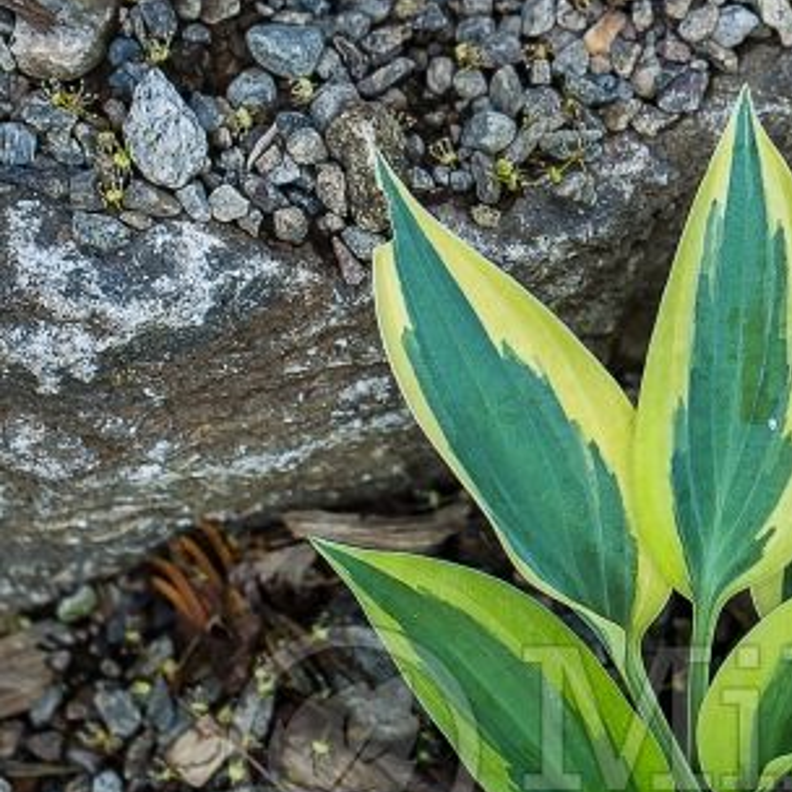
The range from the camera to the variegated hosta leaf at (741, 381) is 59.3 cm.
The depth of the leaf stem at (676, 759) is 60.7 cm.
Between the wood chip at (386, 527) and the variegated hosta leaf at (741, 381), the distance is 12.9 cm.
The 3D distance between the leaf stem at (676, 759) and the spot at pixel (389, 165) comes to 14.1 cm.
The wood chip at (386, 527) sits 68.8 cm from the camera.
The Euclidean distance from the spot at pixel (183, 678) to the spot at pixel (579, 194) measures 15.0 cm.
